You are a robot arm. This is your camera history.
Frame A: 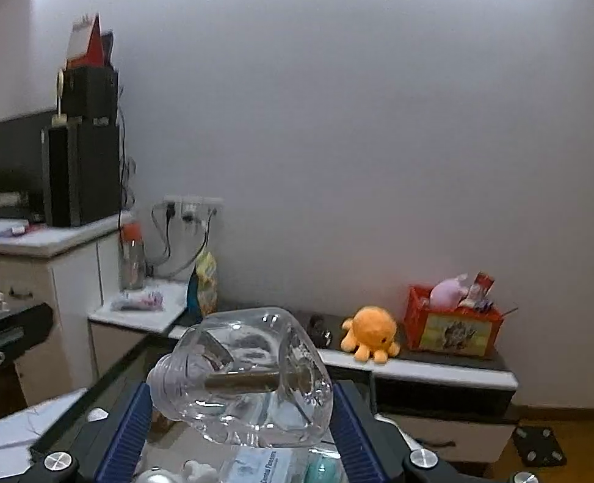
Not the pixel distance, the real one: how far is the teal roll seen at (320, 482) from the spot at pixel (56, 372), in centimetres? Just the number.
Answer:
115.9
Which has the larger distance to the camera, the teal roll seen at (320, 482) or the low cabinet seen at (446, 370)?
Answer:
low cabinet
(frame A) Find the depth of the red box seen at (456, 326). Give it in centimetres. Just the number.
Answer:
115.9
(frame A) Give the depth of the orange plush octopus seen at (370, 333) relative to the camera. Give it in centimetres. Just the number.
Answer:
111.1
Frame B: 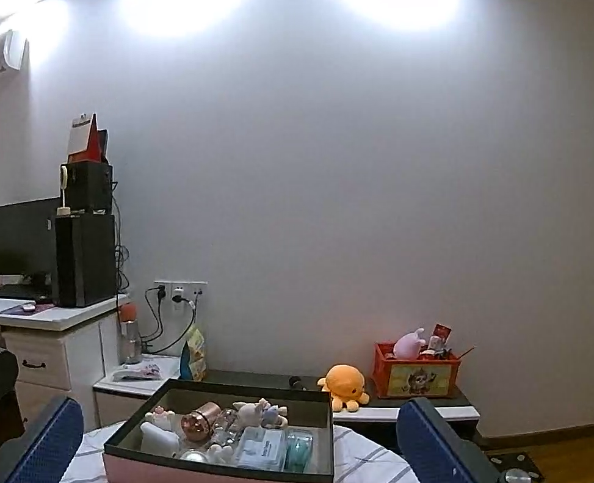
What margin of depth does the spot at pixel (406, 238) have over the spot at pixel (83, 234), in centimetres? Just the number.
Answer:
25.2
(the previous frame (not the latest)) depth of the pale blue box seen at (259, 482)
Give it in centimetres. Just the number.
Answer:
25.1
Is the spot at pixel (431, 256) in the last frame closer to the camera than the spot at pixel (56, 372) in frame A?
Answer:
no
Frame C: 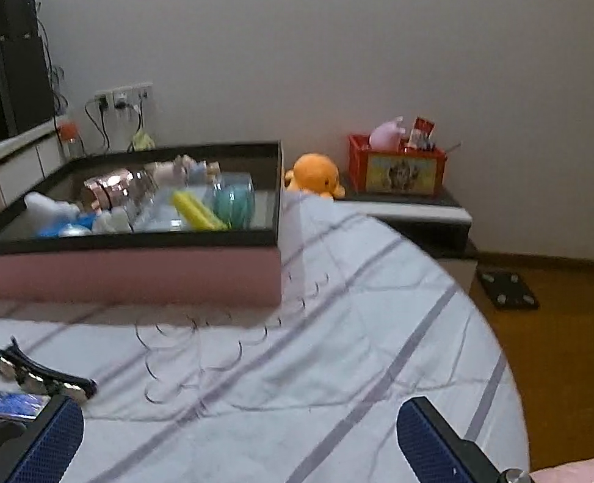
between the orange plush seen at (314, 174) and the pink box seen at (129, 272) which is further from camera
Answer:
orange plush
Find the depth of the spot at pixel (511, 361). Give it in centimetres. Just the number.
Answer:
111.6
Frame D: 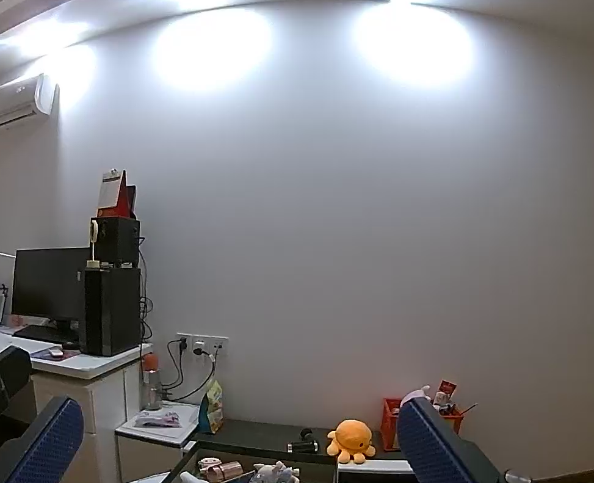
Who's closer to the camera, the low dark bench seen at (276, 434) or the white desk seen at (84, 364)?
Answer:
white desk
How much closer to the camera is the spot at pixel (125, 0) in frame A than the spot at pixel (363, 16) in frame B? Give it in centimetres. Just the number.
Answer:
27.4
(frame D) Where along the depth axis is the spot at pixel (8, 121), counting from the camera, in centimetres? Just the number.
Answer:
177.7
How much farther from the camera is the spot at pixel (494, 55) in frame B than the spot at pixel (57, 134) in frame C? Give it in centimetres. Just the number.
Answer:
31.7
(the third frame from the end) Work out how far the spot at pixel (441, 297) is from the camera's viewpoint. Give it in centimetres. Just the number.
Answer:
152.3
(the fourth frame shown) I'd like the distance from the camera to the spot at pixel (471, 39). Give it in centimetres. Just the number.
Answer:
166.0
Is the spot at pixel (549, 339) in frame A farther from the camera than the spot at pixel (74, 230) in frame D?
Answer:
no
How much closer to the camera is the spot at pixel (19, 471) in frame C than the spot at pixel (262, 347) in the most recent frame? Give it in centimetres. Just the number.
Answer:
154.6
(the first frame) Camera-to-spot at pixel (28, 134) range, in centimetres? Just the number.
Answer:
123.7
